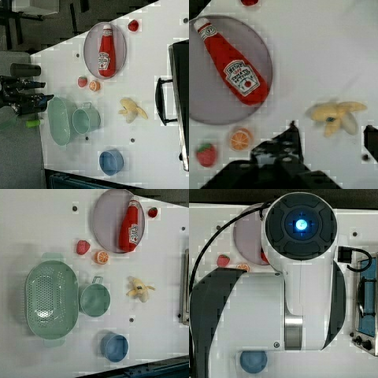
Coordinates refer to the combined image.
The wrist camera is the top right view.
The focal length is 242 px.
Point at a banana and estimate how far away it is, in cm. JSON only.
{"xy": [335, 114], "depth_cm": 57.1}
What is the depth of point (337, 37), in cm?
58.8
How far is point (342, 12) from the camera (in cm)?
58.8
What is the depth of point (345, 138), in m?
0.577
